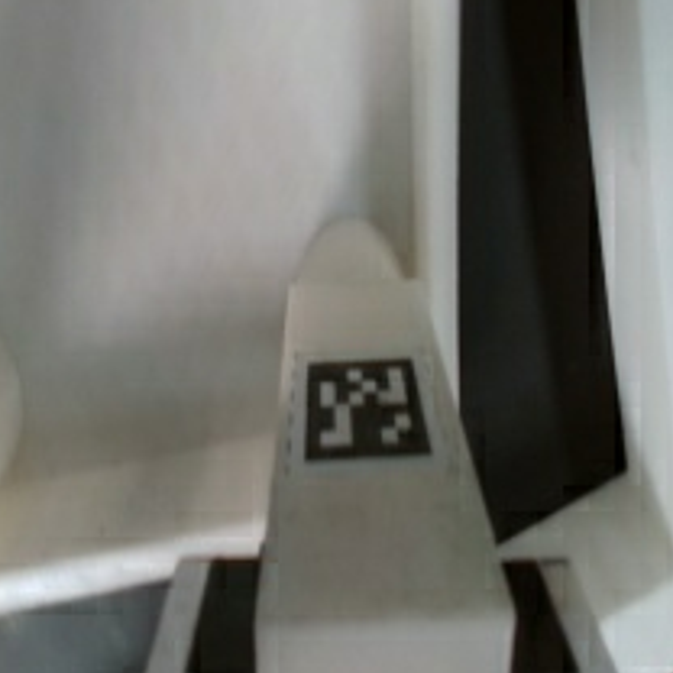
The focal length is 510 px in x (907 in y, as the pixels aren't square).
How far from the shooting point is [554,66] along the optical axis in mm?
137

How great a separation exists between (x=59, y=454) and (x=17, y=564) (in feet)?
0.073

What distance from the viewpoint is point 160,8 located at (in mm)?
130

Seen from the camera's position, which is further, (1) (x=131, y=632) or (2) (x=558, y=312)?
(1) (x=131, y=632)

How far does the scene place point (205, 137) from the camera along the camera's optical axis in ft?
0.452

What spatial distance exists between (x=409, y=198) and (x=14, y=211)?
0.359 feet

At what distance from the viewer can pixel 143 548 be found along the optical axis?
153 mm

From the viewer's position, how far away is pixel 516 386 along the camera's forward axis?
0.523 ft

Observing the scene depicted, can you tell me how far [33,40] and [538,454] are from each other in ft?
0.526

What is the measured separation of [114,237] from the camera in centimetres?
14.3

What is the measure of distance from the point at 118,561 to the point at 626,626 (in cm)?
14.6

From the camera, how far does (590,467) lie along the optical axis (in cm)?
16.7

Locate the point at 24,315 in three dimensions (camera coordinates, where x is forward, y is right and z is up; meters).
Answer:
(0.148, -0.090, 0.003)

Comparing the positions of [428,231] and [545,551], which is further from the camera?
[545,551]

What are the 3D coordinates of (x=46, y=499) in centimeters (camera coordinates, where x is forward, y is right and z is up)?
(16.0, -9.0, -2.9)

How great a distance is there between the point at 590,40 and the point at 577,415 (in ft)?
0.215

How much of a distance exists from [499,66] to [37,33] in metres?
0.121

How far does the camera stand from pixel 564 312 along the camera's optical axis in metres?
0.154

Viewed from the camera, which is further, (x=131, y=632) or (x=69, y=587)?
(x=131, y=632)

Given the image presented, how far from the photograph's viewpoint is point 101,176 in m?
0.139

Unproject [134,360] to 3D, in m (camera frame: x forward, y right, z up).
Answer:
(0.152, -0.060, -0.004)
